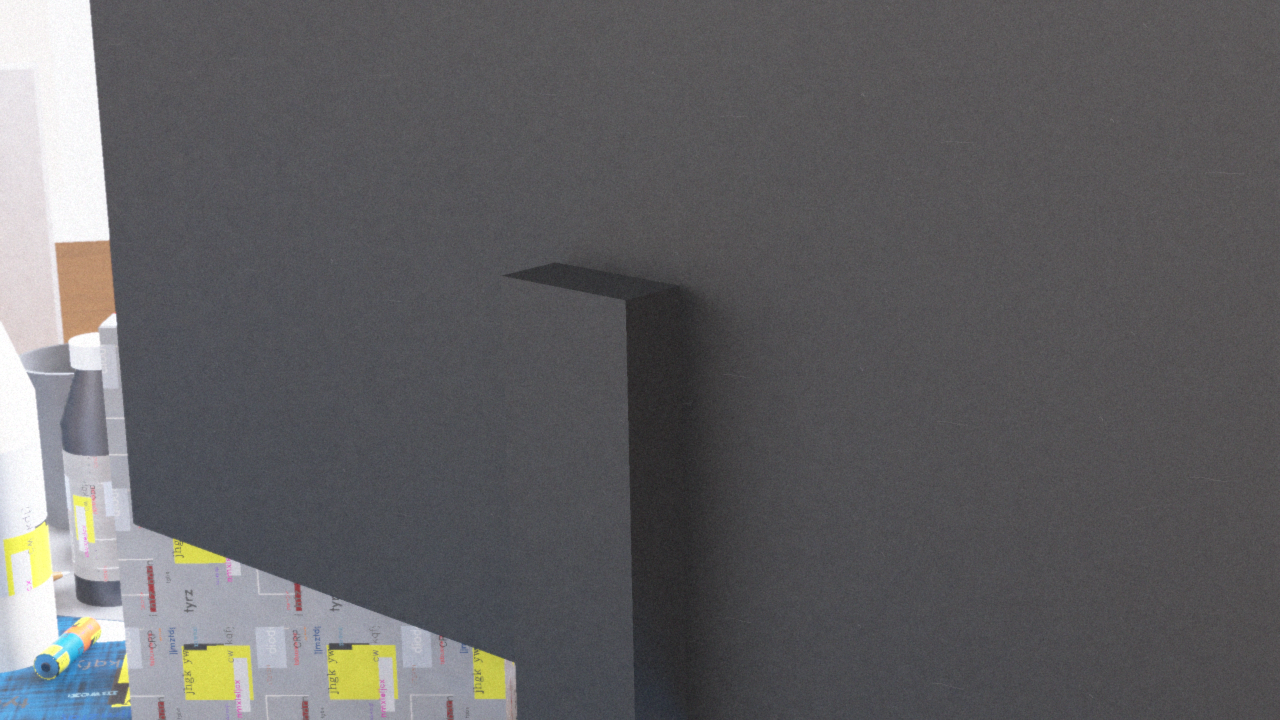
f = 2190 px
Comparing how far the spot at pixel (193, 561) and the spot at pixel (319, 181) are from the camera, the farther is the spot at pixel (193, 561).
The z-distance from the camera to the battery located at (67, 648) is one thousand one hundred eleven millimetres.
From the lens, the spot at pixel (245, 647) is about nine hundred ninety-four millimetres away.
